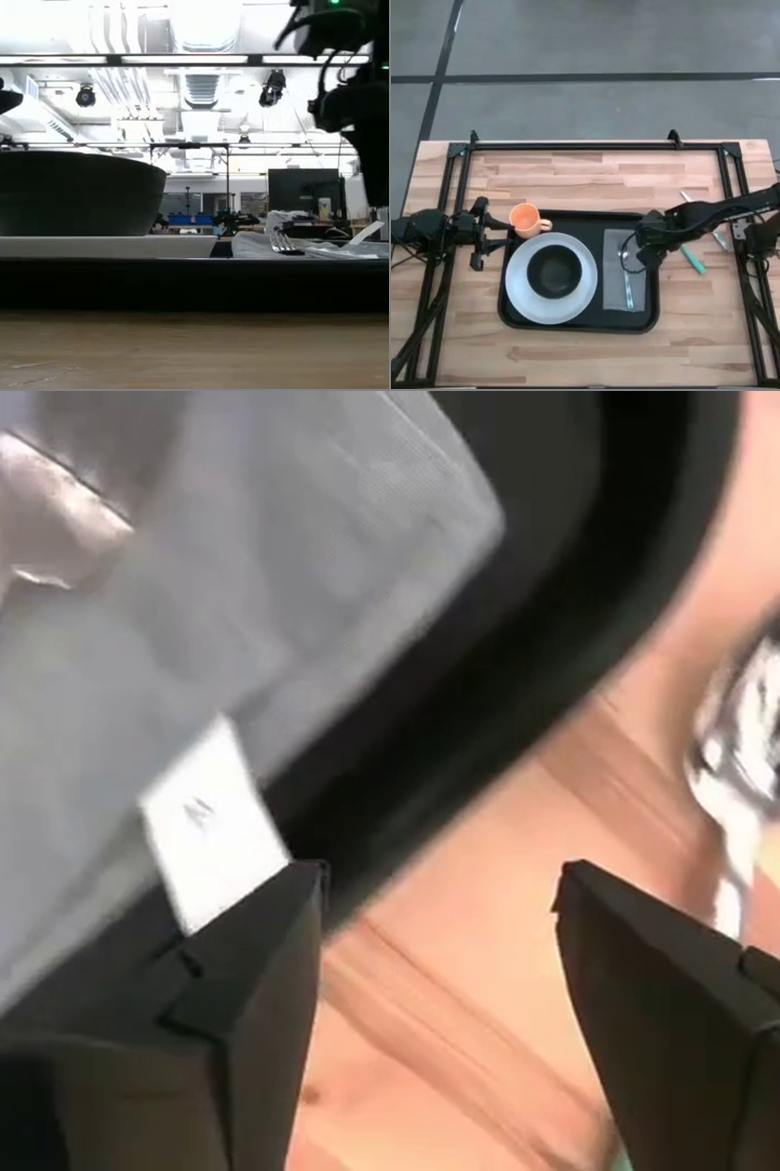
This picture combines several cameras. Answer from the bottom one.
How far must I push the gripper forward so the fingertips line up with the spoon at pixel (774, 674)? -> About 0.057 metres
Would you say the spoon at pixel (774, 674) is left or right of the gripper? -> Right
